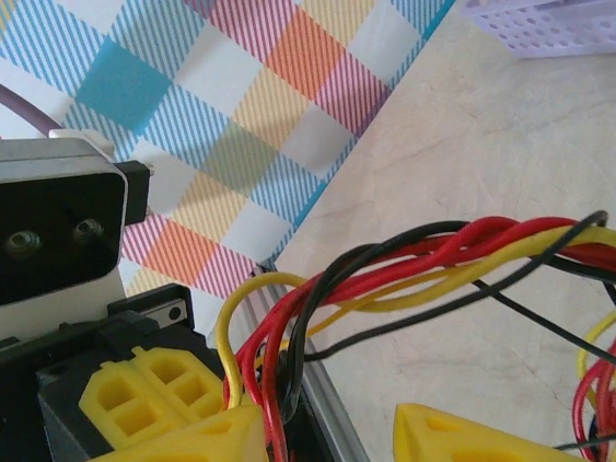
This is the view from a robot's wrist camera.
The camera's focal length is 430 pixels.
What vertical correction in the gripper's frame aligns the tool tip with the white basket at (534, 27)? It's 3.6 in up in the gripper's frame.
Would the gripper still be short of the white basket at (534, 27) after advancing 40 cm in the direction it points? no
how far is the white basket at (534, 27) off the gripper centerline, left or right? Estimate: 7.0 in to the right.
